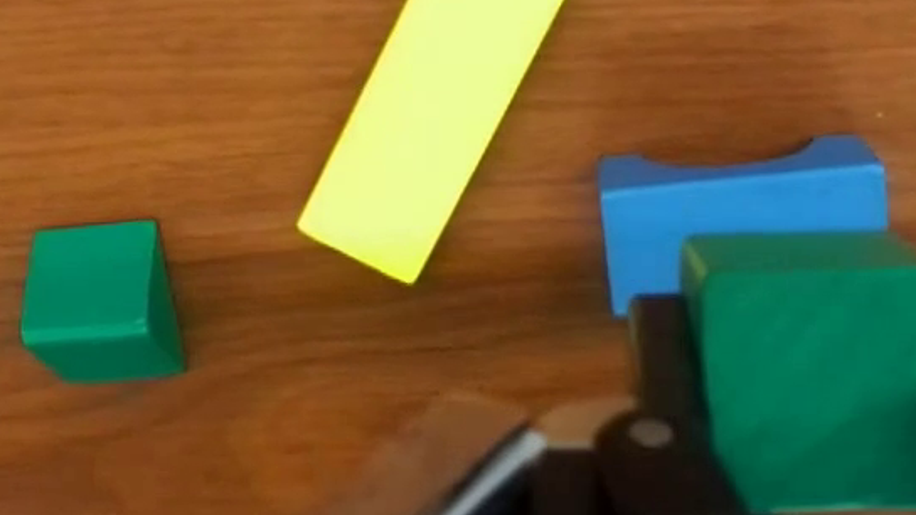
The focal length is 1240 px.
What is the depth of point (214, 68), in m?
0.28
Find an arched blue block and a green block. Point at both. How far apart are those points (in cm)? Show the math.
Arched blue block: pixel (814, 191), depth ~ 25.3 cm
Green block: pixel (822, 308), depth ~ 14.9 cm
Difference across the image ~ 2.5 cm
Depth difference = 25.3 - 14.9 = 10.4 cm
Total distance = sqrt(difference across the image**2 + depth difference**2) = sqrt(2.5**2 + 10.4**2) = 10.7 cm
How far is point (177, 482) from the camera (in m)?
0.31
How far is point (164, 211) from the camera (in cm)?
29.1
